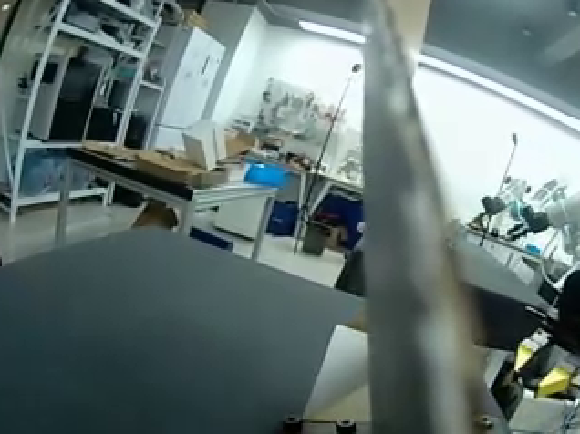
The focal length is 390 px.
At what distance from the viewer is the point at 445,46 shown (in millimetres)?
3986

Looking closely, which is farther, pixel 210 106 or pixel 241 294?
pixel 210 106

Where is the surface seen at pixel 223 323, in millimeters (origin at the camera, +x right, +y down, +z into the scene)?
(-91, 136, 488)

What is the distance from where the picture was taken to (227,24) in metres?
4.224

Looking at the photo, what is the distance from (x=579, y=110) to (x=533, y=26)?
124.2 cm

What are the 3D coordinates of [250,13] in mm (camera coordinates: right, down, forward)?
(-597, -2420, 4162)

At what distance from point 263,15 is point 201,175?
385.6cm

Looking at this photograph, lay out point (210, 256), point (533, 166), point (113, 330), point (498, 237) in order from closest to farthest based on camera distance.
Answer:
point (113, 330)
point (210, 256)
point (498, 237)
point (533, 166)

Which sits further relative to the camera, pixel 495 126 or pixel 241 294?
pixel 495 126

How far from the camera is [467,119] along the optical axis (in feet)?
13.797

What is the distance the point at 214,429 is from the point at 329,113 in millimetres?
4605

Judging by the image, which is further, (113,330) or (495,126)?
(495,126)

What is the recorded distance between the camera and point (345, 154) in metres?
4.567

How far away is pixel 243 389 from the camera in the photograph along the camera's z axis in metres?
0.363

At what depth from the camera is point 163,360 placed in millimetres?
374

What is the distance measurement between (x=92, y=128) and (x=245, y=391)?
312.9cm

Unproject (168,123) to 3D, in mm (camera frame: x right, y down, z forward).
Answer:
(-1246, -933, 3652)

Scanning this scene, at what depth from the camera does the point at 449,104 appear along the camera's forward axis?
424.5 cm

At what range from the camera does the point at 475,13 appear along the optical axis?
3814mm

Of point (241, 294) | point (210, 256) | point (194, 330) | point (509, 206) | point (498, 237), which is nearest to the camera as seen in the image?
point (194, 330)

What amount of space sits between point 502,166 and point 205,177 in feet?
13.057

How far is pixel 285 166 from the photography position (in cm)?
429.5

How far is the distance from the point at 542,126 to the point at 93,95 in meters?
4.908
